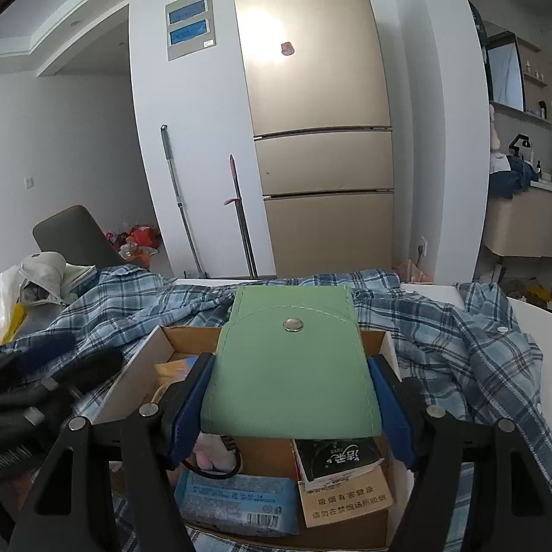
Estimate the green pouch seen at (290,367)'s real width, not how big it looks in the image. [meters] That'd be about 0.069 m.
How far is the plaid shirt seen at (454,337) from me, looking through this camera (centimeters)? Roughly 21.9 cm.
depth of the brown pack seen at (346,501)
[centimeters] Approximately 12.2 cm.
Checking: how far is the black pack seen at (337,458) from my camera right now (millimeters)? Around 131 mm.
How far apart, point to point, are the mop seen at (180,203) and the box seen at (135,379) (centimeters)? It's about 161.8 cm.
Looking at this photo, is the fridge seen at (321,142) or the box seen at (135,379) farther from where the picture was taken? The fridge lies farther out.
